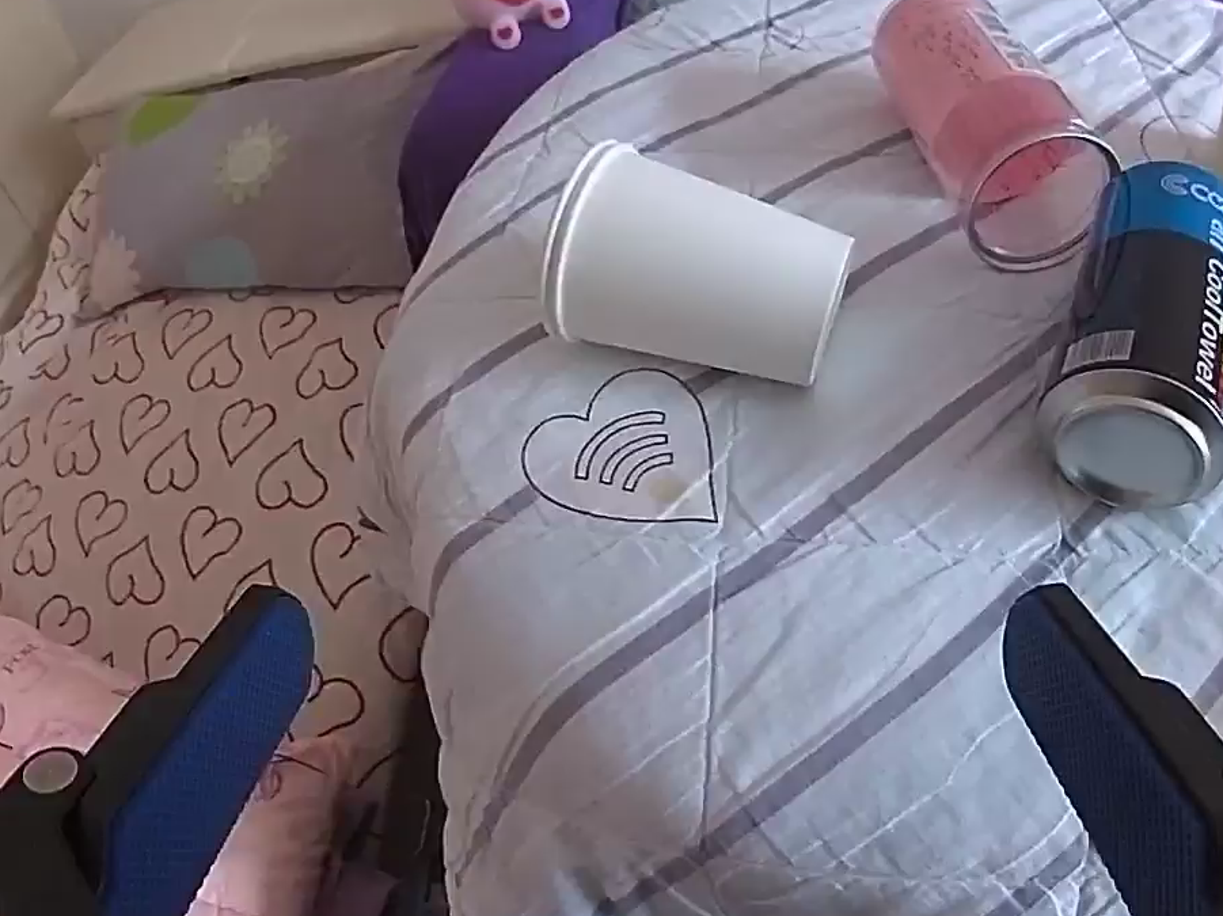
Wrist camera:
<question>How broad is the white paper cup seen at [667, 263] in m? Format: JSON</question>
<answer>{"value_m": 0.060}</answer>
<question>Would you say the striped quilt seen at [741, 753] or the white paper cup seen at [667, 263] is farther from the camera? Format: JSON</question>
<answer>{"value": "white paper cup"}</answer>
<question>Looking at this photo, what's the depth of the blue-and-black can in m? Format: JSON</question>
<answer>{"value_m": 0.206}</answer>
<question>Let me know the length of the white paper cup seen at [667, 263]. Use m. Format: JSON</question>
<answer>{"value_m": 0.096}</answer>
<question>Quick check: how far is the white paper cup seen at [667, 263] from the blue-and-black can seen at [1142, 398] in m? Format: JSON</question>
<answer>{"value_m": 0.152}</answer>
